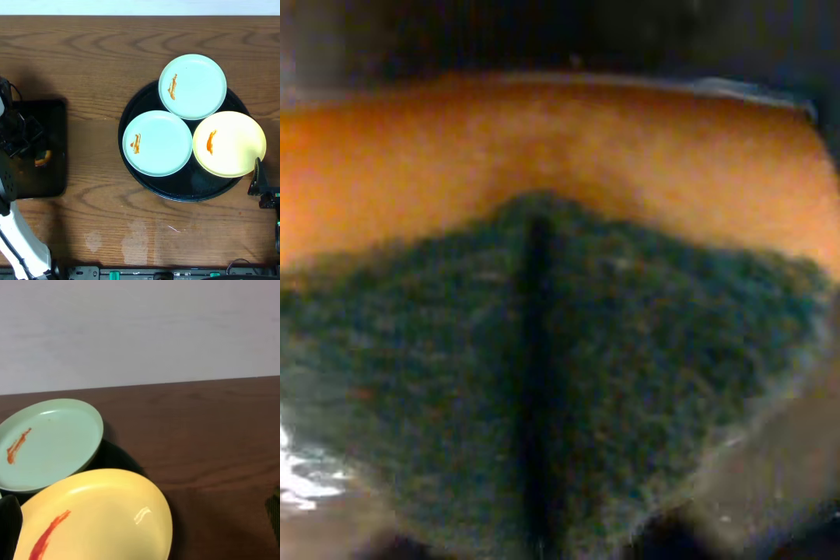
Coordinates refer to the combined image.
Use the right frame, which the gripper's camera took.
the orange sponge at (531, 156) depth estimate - 0.05m
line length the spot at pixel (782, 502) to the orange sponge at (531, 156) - 0.12m
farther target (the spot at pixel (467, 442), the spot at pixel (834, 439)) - the spot at pixel (834, 439)
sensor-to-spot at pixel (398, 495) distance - 0.06m
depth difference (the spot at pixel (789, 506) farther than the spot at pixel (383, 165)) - 0.08m
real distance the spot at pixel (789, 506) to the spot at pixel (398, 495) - 0.11m
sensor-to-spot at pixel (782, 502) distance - 0.13m
